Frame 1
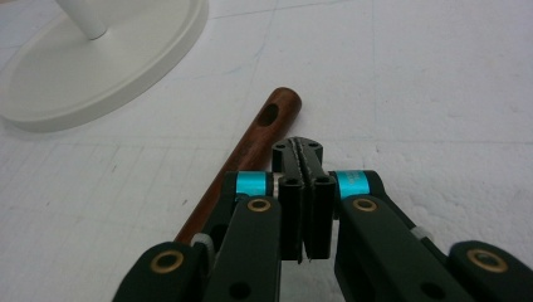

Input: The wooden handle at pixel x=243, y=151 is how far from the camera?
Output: Approximately 12.4 cm.
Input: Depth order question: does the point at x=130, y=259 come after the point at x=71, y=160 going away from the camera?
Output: No.
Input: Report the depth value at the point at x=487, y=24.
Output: Approximately 15.4 cm.
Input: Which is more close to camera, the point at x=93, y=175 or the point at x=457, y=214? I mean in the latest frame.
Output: The point at x=457, y=214.
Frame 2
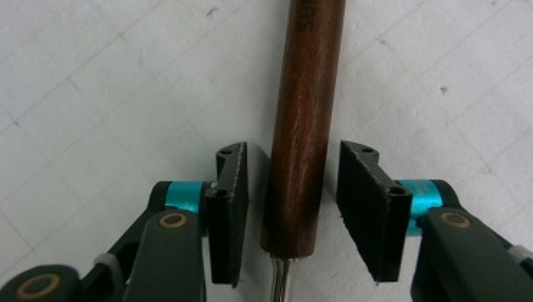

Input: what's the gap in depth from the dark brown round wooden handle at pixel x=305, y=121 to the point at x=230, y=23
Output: Approximately 2.1 cm.
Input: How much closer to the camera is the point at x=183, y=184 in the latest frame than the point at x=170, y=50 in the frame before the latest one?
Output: 12.0 cm.
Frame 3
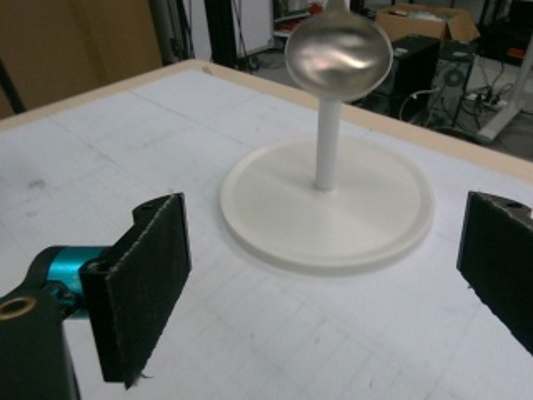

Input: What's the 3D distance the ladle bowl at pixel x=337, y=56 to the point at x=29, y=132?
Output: Approximately 47.6 cm.
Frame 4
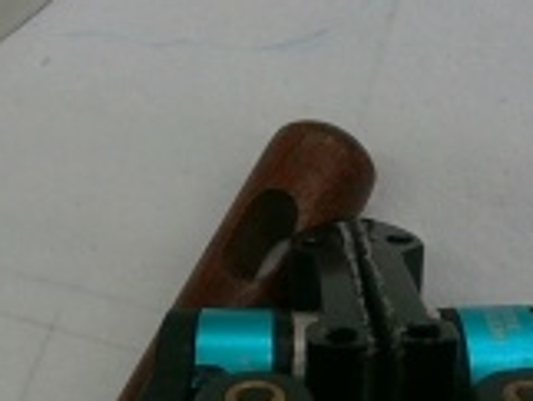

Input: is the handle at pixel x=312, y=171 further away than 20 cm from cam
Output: No.
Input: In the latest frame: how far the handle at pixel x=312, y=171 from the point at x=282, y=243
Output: Approximately 1.0 cm.
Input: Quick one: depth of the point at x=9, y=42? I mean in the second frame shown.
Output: Approximately 10.9 cm.
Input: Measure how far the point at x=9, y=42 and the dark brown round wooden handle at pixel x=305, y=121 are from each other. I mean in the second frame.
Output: Approximately 10.9 cm.
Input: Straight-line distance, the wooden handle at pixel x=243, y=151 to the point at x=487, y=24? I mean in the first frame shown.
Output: Approximately 15.7 cm.
